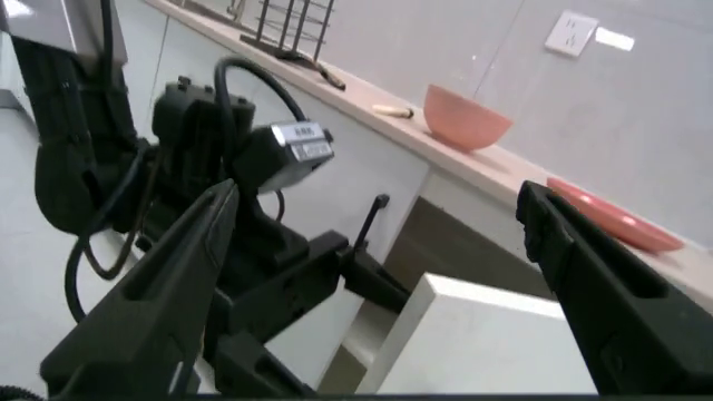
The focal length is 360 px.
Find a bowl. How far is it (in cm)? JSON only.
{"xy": [466, 126], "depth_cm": 52.5}
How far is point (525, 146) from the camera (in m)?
0.958
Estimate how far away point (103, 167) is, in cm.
25.4
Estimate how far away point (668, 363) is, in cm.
6.1
